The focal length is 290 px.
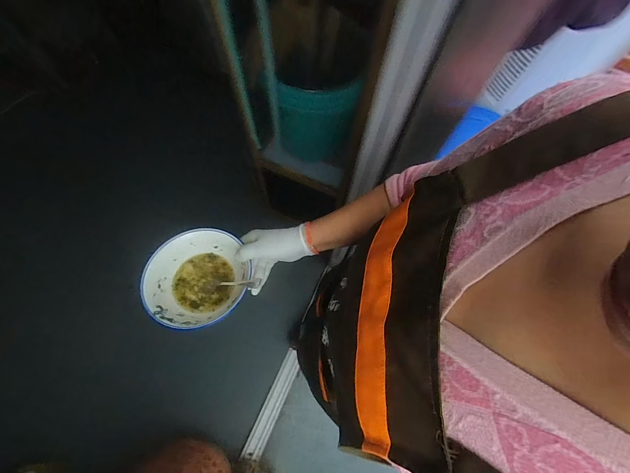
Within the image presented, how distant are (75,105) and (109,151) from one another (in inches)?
13.73

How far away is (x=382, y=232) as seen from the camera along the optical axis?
312 millimetres

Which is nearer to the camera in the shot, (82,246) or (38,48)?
(38,48)

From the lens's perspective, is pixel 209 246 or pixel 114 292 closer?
pixel 209 246

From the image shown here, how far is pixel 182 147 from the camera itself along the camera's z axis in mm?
2239

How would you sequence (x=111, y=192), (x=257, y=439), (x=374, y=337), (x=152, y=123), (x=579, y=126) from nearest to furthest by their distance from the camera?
1. (x=579, y=126)
2. (x=374, y=337)
3. (x=257, y=439)
4. (x=152, y=123)
5. (x=111, y=192)

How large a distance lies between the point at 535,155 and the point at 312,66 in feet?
3.034

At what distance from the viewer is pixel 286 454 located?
3.966 feet

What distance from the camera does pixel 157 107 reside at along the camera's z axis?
201.3 cm

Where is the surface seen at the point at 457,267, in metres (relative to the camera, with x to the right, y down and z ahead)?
(0.113, 0.024, 0.234)

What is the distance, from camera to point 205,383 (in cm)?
199.5

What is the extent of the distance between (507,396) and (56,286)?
99.12 inches

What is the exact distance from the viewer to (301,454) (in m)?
1.203

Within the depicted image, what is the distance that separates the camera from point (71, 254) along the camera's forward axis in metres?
2.064

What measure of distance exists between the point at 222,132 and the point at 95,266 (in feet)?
4.373

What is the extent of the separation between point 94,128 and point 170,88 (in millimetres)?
594

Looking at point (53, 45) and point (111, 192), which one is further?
point (111, 192)

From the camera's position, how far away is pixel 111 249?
2264 millimetres

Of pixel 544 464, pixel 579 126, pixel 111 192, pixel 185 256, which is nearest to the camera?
pixel 544 464

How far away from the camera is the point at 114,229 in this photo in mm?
2330

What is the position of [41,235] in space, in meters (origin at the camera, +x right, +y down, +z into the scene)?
(-1.848, -0.005, 1.980)

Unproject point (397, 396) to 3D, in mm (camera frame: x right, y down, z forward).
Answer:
(70, 135, 248)

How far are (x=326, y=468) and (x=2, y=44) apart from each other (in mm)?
2569
